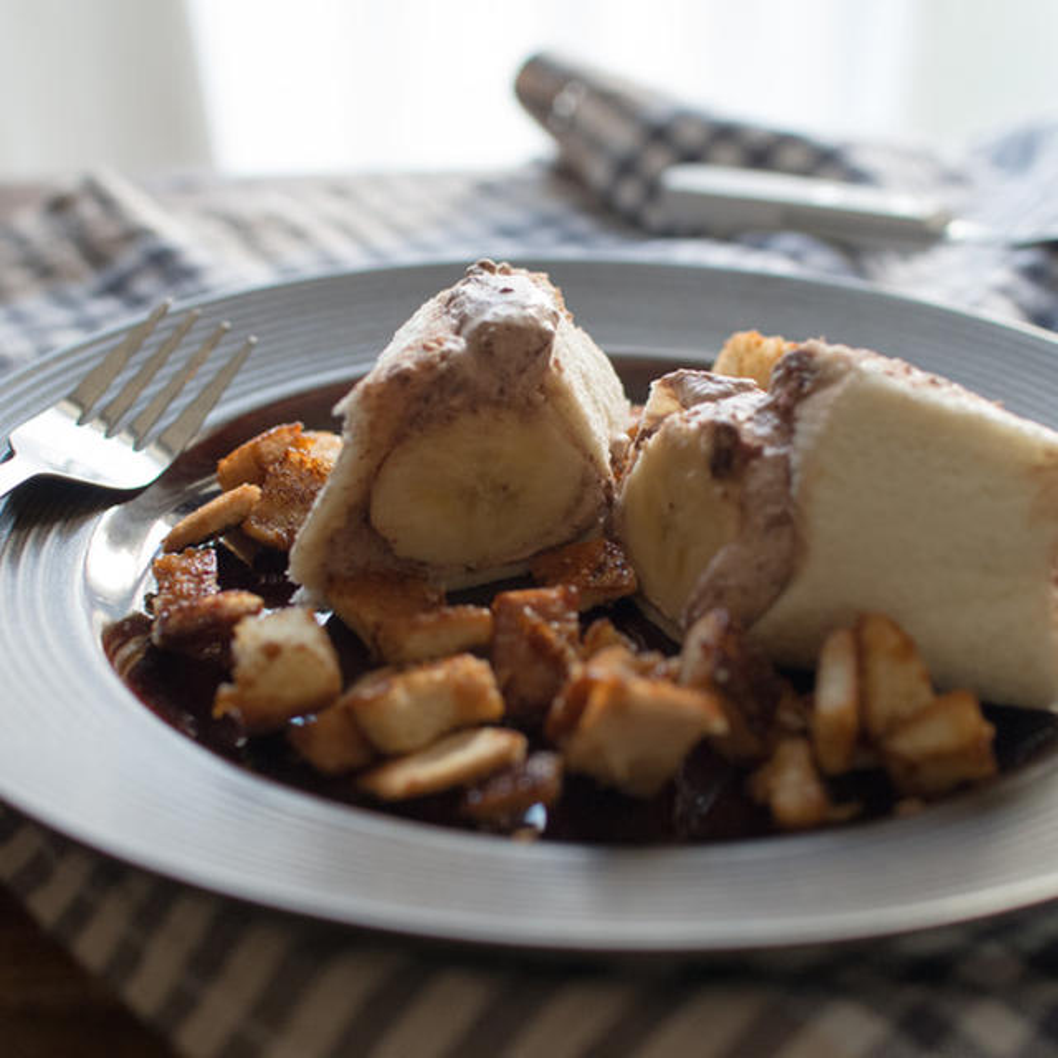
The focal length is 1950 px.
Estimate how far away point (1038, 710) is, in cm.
31.3
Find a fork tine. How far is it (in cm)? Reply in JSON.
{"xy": [174, 387], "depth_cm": 38.6}
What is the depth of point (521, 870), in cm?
27.2
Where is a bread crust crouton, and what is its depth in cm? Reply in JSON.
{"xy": [630, 724], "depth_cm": 28.5}
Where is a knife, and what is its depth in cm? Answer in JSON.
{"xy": [810, 210], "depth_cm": 50.5}
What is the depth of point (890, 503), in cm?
30.9
